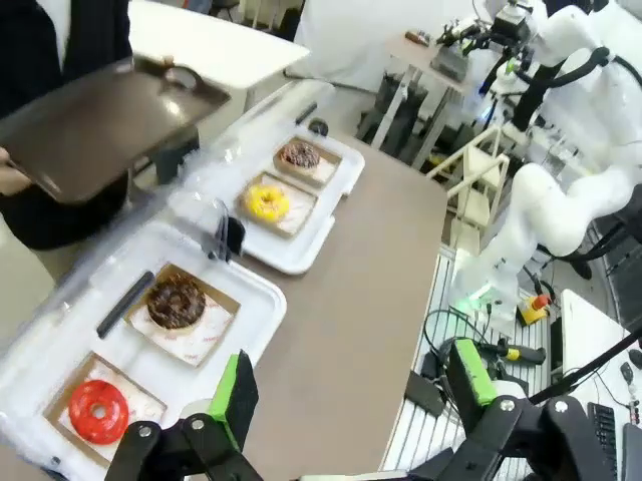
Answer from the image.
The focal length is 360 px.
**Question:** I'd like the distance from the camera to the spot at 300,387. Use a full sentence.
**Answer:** Measured from the camera, the spot at 300,387 is 54 centimetres away.

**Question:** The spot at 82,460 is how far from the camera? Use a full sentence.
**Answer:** From where the picture was taken, the spot at 82,460 is about 35 centimetres away.

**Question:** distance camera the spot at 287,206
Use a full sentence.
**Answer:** Looking through the camera, the spot at 287,206 is about 74 centimetres away.

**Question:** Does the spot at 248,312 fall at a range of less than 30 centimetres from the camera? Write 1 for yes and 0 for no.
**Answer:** 0

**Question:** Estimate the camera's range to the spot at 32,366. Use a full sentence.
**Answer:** The distance between the lens and the spot at 32,366 is 40 centimetres.

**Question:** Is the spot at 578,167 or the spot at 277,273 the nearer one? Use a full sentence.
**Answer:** Comparing the spot at 578,167 and the spot at 277,273, the smaller distance from the camera belongs to the spot at 277,273.

